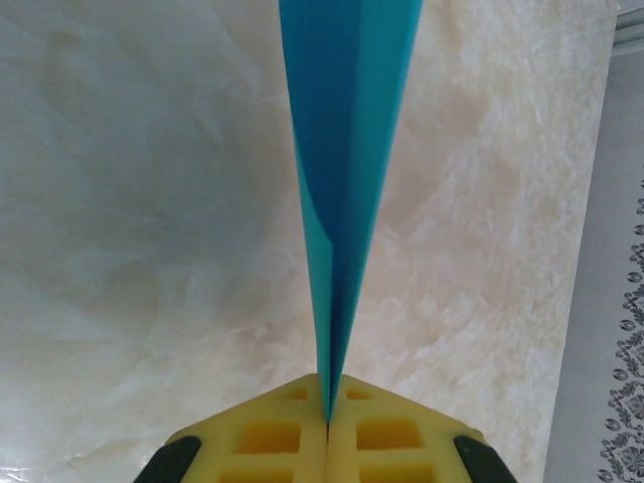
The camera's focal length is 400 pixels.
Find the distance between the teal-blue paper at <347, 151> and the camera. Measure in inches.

approximately 2.6 in

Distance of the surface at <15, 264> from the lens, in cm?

approximately 11.1 cm

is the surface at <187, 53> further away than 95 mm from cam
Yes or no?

yes

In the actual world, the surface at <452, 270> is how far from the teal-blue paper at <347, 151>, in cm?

approximately 22.4 cm

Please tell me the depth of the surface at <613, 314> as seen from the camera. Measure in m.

approximately 0.483 m

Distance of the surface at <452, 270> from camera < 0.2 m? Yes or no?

no

